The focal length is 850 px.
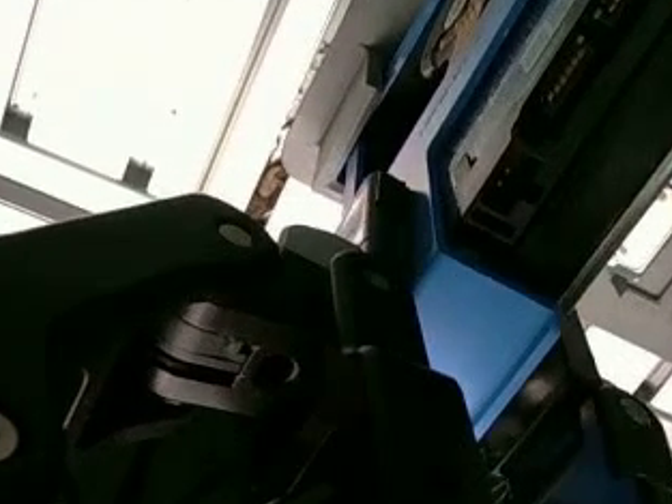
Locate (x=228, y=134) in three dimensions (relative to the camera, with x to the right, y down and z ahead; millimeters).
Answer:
(-34, -37, 275)

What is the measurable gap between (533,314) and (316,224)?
0.172m

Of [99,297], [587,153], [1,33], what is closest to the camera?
[99,297]

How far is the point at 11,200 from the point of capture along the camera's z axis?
0.948 feet

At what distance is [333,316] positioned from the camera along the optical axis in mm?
112

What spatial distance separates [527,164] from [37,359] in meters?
0.070

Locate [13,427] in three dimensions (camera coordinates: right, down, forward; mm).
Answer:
(-26, 14, 70)

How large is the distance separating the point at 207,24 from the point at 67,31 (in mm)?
42

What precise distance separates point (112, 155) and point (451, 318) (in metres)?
0.183

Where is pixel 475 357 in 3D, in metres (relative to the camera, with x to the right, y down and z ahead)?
(0.021, 0.016, 0.127)

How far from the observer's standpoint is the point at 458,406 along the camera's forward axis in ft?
0.308

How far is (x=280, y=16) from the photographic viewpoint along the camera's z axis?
0.259 m

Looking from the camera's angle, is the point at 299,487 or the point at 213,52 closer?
the point at 299,487

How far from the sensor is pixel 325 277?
4.72 inches

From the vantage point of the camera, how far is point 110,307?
3.59 inches

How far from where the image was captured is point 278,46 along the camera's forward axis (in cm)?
26.2

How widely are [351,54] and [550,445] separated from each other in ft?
0.524

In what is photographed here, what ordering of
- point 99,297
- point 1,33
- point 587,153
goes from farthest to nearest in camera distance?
point 1,33
point 587,153
point 99,297

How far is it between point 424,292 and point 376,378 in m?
0.033

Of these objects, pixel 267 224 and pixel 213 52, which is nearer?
pixel 213 52

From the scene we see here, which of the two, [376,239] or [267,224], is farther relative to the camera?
[267,224]

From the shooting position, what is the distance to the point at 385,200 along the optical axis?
5.67 inches

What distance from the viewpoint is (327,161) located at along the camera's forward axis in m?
0.254
